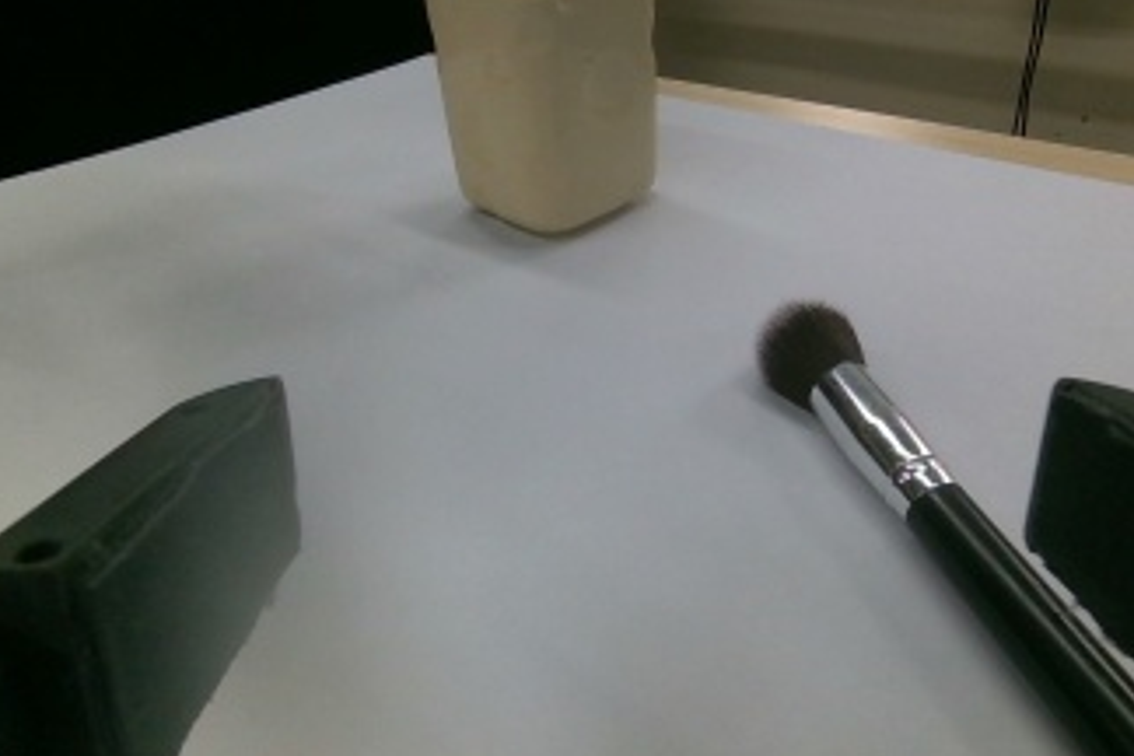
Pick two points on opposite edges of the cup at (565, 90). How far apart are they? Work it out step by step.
Physical span ≈ 9.8 cm
Endpoints: (445, 112), (655, 75)
Span in pixels = √((655 − 445)² + (112 − 75)²) = 213 px
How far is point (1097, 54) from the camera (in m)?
1.22
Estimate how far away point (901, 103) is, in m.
1.45
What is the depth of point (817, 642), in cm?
17.4
